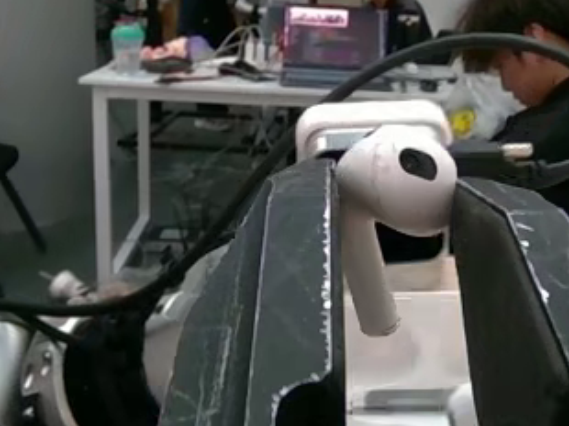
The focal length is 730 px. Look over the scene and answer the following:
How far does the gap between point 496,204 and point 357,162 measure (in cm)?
2.9

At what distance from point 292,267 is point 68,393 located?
0.289m

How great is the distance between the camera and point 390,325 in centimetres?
13.0

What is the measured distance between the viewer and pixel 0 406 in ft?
1.078

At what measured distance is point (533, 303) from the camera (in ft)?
0.221

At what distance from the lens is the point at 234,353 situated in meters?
0.064

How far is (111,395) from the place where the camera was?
328 mm

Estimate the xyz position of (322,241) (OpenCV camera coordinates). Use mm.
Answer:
(4, 3, 75)

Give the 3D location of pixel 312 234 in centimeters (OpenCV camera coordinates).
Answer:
(0.3, 0.2, 7.6)

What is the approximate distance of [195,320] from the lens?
0.225 feet

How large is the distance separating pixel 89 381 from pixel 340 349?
28.8cm

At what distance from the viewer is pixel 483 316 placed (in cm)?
8.3

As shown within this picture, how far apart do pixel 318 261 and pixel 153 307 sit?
25.9cm

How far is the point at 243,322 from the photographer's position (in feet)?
0.218

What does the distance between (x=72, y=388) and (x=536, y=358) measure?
29.8 cm

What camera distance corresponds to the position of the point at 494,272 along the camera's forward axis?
0.078m

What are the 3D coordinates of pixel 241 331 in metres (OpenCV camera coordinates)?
(-0.004, 0.010, 0.066)
